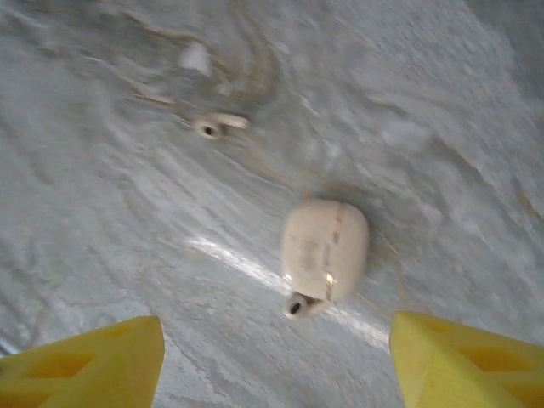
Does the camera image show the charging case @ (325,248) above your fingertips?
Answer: yes
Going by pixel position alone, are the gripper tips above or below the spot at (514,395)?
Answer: above
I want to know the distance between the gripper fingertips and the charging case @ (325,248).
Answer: approx 8.0 cm
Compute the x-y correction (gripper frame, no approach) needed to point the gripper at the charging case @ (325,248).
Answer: 2.6 cm to the right, 2.0 cm down
